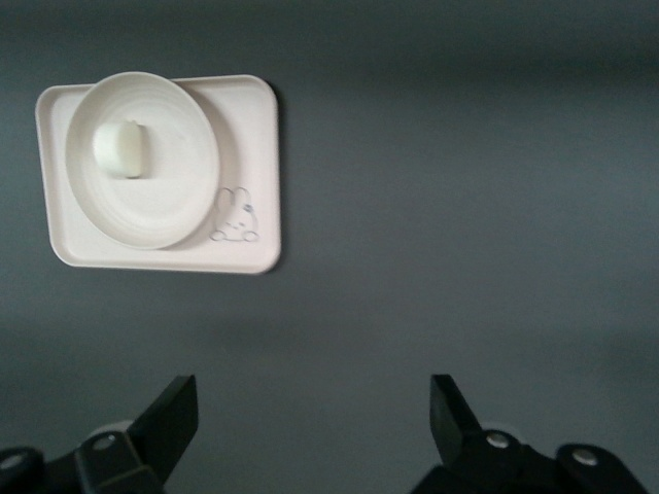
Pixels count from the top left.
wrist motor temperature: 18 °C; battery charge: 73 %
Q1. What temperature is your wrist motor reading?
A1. My wrist motor is reading 18 °C.

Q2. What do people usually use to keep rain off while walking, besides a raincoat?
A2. An umbrella

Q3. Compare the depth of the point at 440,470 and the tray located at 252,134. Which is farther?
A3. the tray located at 252,134

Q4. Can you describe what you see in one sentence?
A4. A small off-white object sits in a round white dish on a pale rectangular tray, which rests on a plain dark grey-green surface with two black gripper fingers at the bottom of the view.

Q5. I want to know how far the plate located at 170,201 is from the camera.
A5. 48.0 centimeters

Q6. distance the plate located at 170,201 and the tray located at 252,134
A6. 13.2 centimeters

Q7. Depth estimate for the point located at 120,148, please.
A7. 45.9 centimeters

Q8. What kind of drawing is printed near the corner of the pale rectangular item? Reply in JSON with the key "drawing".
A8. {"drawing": "cartoon rabbit"}

